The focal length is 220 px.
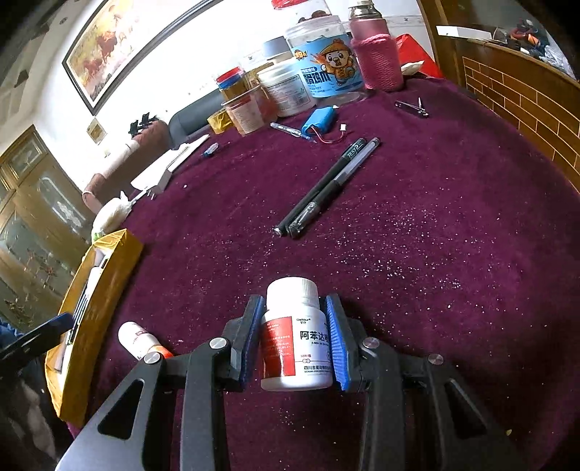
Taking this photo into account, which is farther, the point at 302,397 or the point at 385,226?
the point at 385,226

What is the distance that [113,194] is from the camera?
111.5cm

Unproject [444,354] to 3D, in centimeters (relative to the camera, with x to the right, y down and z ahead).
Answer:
(8.0, 5.7, 8.5)

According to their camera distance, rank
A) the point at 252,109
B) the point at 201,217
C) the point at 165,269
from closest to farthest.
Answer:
the point at 165,269 → the point at 201,217 → the point at 252,109

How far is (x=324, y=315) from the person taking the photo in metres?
0.109

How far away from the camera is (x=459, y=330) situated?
3.46 inches

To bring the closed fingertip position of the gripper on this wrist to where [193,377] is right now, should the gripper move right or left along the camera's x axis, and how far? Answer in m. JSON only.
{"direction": "left", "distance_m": 0.033}

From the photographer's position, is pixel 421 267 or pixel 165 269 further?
pixel 165 269

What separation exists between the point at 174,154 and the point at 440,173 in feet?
2.273

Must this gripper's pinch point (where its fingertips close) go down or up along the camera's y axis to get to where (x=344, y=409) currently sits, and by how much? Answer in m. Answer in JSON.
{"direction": "down", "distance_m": 0.048}

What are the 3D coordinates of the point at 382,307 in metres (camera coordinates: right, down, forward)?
(0.052, 0.036, 0.116)

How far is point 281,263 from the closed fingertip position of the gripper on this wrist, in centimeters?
4.5

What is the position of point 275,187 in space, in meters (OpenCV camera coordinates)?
(-0.017, -0.061, 0.233)

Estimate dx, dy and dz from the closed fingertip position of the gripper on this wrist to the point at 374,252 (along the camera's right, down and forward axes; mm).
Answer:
(54, -32, 12)

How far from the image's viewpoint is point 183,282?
200 millimetres

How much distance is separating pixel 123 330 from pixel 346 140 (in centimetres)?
31.4

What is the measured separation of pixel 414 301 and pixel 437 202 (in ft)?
0.270

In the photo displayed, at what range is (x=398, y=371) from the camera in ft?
0.202

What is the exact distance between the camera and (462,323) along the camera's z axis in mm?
89

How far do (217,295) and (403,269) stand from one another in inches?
5.52

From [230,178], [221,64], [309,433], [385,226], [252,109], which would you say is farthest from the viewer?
[221,64]

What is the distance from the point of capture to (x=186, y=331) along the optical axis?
0.160 m

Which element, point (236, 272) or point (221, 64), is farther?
point (221, 64)

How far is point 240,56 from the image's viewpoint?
1159 mm

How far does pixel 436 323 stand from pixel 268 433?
0.112 m

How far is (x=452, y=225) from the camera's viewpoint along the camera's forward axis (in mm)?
126

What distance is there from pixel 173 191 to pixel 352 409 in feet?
1.412
